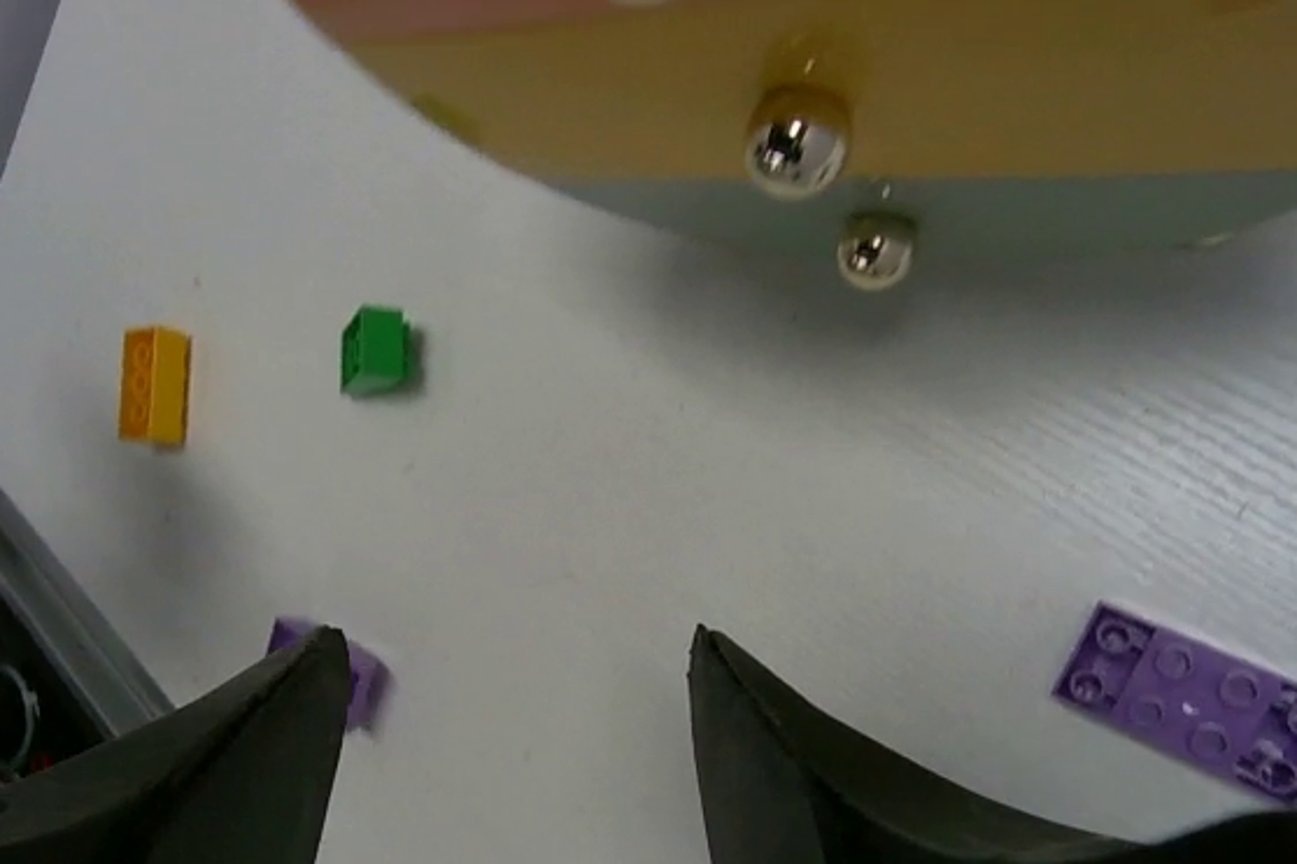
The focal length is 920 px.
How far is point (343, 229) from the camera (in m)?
0.46
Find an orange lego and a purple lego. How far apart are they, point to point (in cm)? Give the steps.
Orange lego: pixel (154, 350), depth ≈ 50.6 cm
Purple lego: pixel (1225, 716), depth ≈ 24.7 cm
Gap across the image ≈ 43.6 cm
Depth gap = 50.6 − 24.7 = 25.9 cm
Distance = √(gap across the image² + depth gap²) = √(43.6² + 25.9²) = 50.7 cm
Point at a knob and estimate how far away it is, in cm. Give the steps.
Pixel: (802, 129)
Edges: (748, 136), (847, 152)
Apparent size = √((847 − 748)² + (152 − 136)²) = 100 px
Real size ≈ 2.1 cm
Distance = focal length × real size ÷ apparent size = 920 × 2.1 ÷ 100 = 19.3 cm
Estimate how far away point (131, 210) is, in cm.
55.8
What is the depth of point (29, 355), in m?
0.62
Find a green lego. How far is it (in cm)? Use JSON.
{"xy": [378, 362], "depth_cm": 40.8}
